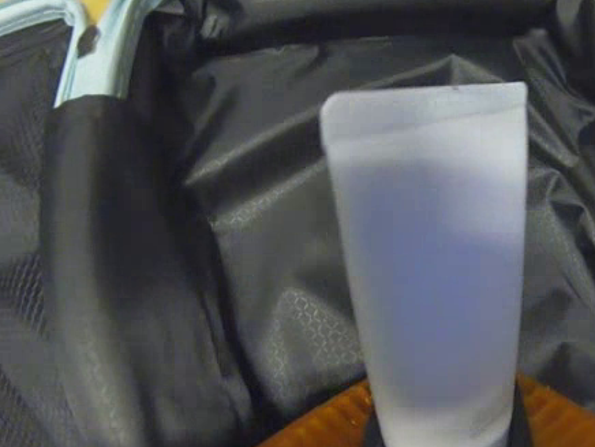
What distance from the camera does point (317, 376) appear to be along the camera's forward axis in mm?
156

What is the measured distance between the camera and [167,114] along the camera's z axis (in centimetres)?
18.1

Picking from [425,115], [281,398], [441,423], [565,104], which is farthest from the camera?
[565,104]

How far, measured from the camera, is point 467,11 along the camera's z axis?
17.4cm

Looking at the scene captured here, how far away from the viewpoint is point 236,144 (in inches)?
7.23

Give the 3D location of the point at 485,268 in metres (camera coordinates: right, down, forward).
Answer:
(0.037, 0.011, 0.081)

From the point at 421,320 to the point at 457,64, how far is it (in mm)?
160

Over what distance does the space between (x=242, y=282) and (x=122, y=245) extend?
0.208ft

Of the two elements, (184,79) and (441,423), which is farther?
(184,79)

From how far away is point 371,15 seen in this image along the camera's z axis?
17.9 centimetres

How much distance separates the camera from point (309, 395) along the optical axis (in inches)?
6.01

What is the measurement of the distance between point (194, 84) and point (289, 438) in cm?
16.7

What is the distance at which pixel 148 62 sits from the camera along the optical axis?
157 millimetres

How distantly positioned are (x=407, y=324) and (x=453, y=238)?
0.025 m

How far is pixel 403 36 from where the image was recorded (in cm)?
19.4

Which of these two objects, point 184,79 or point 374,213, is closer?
point 374,213

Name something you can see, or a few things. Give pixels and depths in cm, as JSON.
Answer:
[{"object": "open suitcase", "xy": [268, 192], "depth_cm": 18.7}, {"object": "tube", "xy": [431, 280], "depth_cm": 8.3}]

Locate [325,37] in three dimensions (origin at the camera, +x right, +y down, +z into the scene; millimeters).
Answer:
(7, -100, 194)
